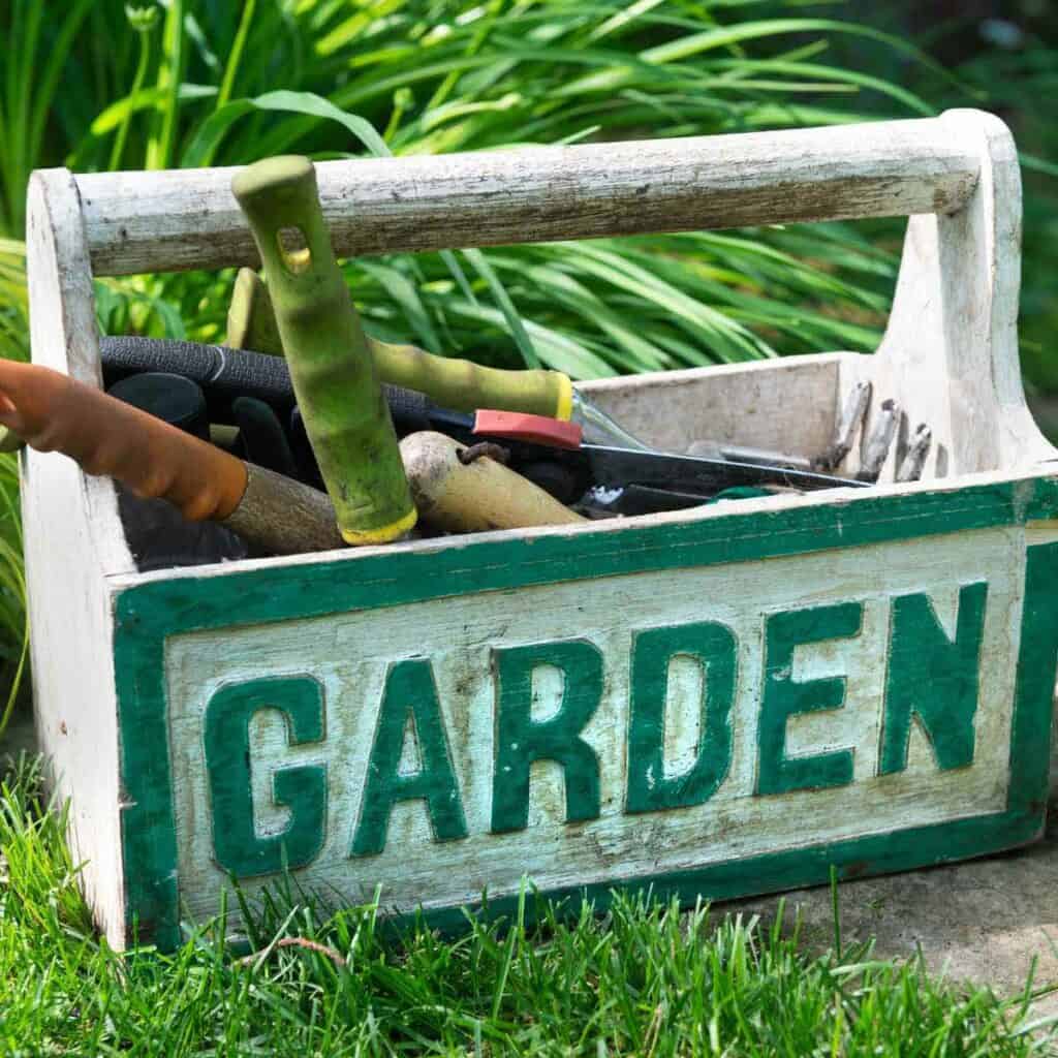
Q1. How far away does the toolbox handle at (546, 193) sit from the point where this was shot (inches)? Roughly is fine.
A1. Its depth is about 38 inches.

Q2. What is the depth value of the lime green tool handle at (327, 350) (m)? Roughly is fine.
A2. Maybe 0.86 metres.

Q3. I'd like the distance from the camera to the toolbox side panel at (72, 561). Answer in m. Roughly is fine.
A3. Its depth is about 0.92 metres.

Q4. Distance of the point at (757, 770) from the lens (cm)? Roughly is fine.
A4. Roughly 97 centimetres.

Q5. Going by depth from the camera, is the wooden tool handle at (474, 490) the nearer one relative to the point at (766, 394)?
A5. Yep.

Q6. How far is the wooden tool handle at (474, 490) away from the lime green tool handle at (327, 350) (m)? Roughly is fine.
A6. 0.11 metres or so.

